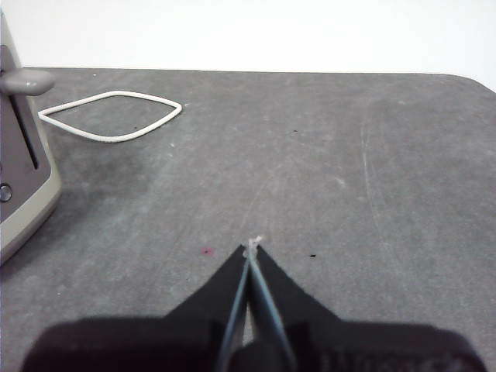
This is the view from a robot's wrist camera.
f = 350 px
**How far sideways must you move the gripper to be aligned with the button located at <5, 191> (centimetres)? Format: JSON Count right as positive.**
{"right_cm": -18.2}

**How much farther forward along the tool axis is the button located at <5, 191> than the fingertips (centimetres)? Format: JSON**
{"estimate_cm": 12.4}

